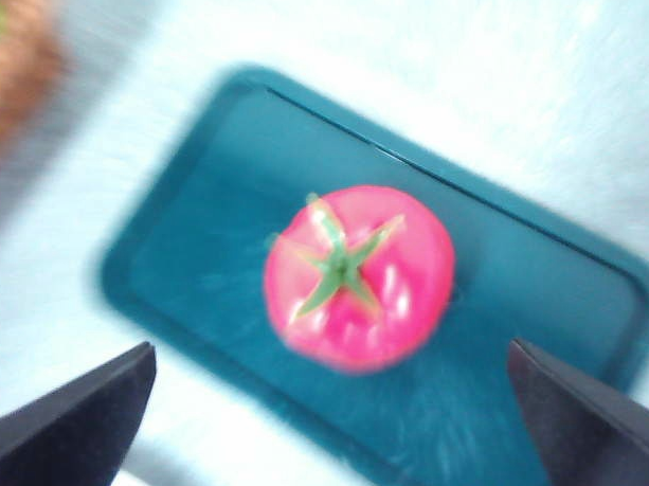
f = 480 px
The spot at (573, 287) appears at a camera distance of 23.6 cm.
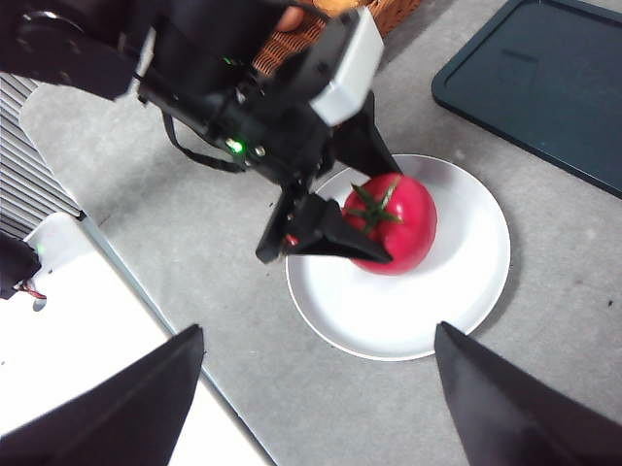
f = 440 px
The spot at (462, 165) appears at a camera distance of 39.9 cm.
